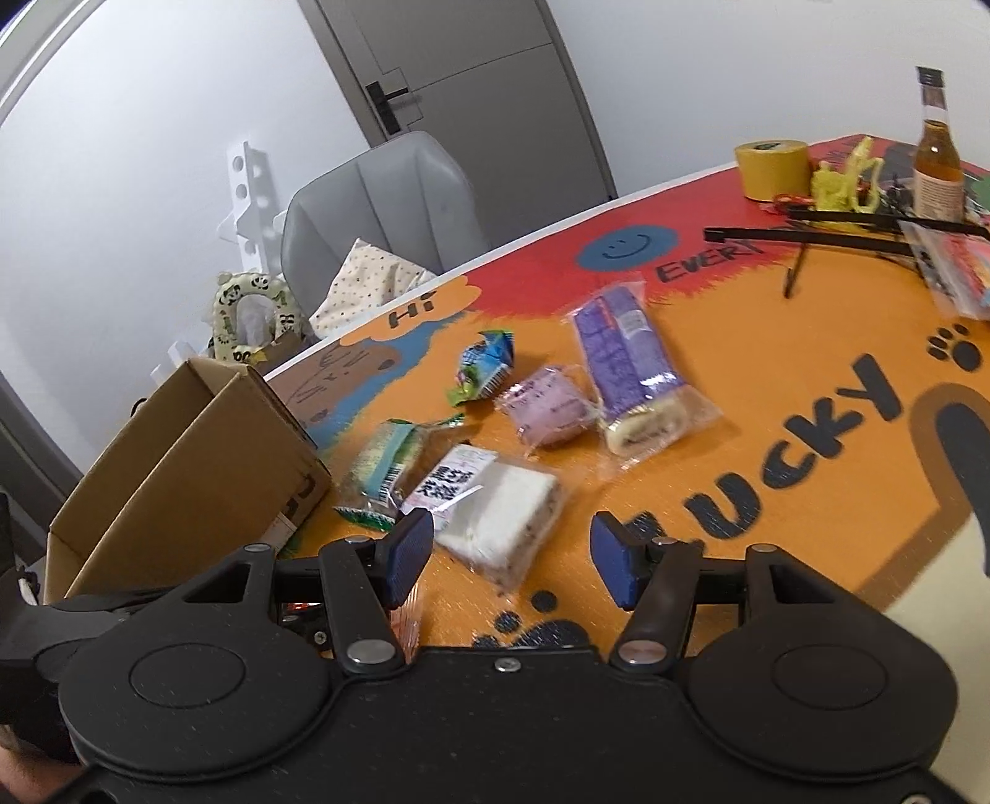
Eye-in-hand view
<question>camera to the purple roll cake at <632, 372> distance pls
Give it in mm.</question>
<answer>The purple roll cake at <632, 372> sits about 222 mm away.</answer>
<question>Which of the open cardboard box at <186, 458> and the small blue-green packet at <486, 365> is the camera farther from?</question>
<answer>The small blue-green packet is further.</answer>
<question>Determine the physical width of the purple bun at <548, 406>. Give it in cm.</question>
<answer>I'd say 3.9 cm.</answer>
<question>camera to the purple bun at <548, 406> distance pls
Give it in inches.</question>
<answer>About 9.1 in.</answer>
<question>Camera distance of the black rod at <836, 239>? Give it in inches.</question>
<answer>I'd say 10.5 in.</answer>
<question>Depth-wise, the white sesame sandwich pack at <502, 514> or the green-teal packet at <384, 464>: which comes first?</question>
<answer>Closer: the white sesame sandwich pack</answer>
